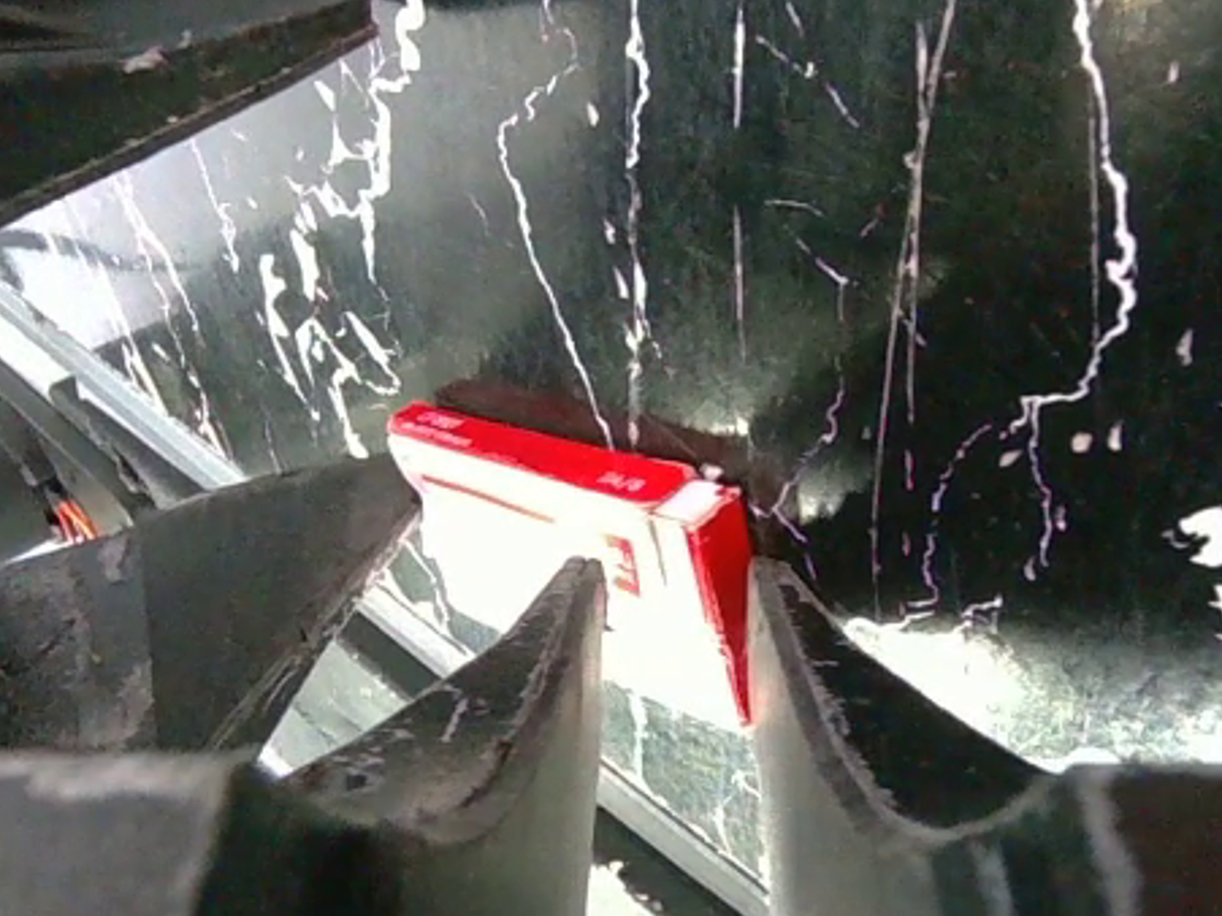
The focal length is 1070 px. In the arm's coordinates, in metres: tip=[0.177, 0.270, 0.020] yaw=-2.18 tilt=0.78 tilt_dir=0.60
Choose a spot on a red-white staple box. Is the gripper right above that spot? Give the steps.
Red-white staple box: at (516, 500)
Going straight down, the gripper lands at: (680, 588)
Offset right in the image: about -0.033 m
Offset up in the image: about 0.000 m
Image right, in the arm's axes = (cos(yaw), sin(yaw)) = (cos(-2.18), sin(-2.18)) = (-0.572, -0.820)
Image up, in the arm's axes = (-sin(yaw), cos(yaw)) = (0.820, -0.572)
Move = offset right * image right + offset up * image up = -0.033 * (-0.572, -0.820) + 0.000 * (0.820, -0.572) = (0.019, 0.027) m
Goal = tip + move = (0.177, 0.270) + (0.019, 0.027) = (0.196, 0.297) m
Distance to move = sqrt(0.019^2 + 0.027^2) = 0.033 m
Lined up (within 0.02 m)? 0.033 >= 0.02, so no
